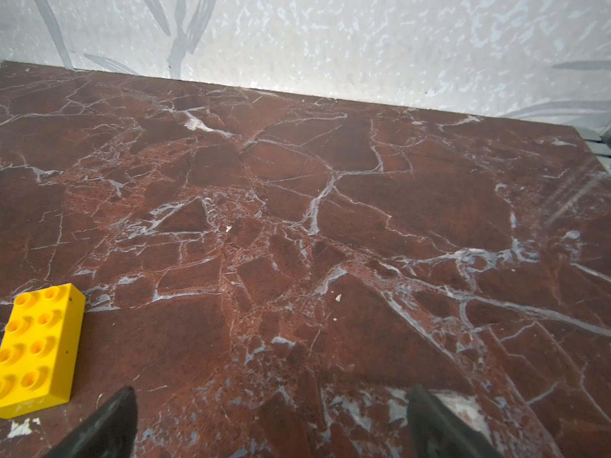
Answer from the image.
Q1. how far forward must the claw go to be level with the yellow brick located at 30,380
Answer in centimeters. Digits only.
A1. 3.4

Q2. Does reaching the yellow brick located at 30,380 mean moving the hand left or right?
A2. left

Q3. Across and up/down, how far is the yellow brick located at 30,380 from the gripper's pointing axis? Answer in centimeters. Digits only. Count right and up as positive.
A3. [-12.8, -3.6]

